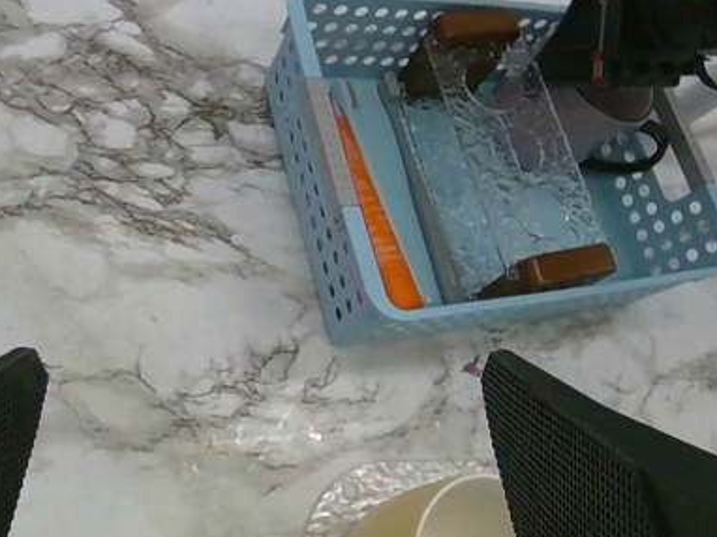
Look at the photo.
Side offset from my fingertips to the yellow mug?
Right by 86 mm.
In the approach direction, what's the distance between the fingertips and the yellow mug?
Approximately 65 mm.
How far does the TCP still need to travel forward to reach the level of the basket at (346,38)?
Approximately 348 mm.
How far do I shift left or right to line up with the basket?
Right by 41 mm.
